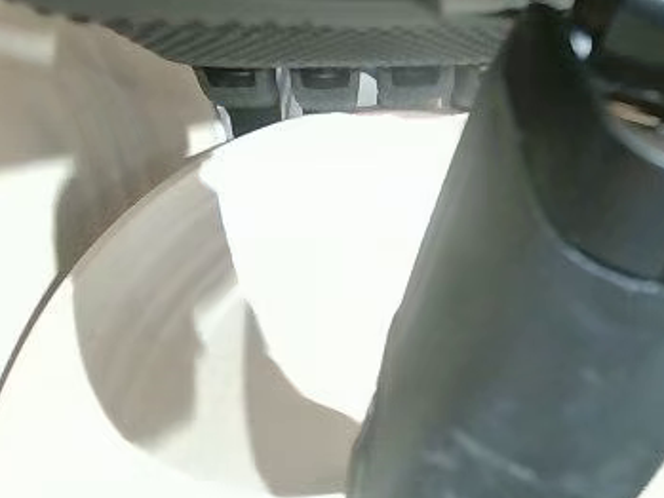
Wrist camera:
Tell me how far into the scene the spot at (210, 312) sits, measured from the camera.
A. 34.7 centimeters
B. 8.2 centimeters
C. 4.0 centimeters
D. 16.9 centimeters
D. 16.9 centimeters
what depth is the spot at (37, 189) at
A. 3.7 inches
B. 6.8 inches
B. 6.8 inches
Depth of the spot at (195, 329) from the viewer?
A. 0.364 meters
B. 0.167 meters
B. 0.167 meters
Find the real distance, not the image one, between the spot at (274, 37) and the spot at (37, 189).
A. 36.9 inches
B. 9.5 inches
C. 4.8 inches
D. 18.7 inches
C. 4.8 inches
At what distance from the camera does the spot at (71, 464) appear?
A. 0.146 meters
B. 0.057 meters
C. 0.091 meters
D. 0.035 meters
A. 0.146 meters
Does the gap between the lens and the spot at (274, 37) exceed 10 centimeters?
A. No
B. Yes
A. No
